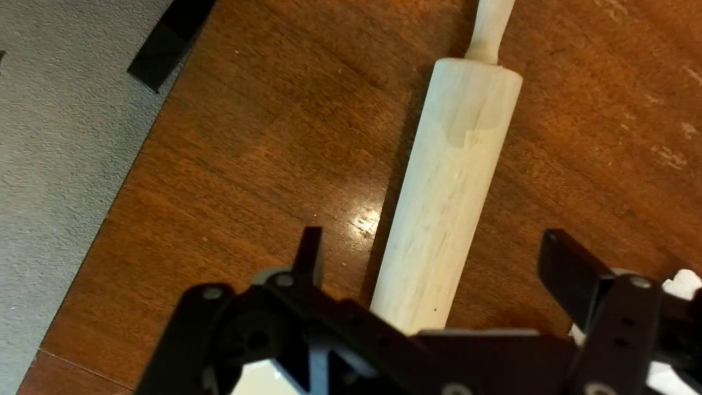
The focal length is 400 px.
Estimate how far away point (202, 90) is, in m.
0.286
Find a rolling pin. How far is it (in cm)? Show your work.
Pixel: (474, 86)
Edge pixels: (410, 152), (492, 176)
Span in pixels = √((492 − 410)² + (176 − 152)²) = 85 px
True span ≈ 5.6 cm
Depth = focal length × true span / span in pixels = 400 × 5.6 / 85 = 26.4 cm
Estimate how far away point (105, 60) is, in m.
1.003
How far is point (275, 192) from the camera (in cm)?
30.7
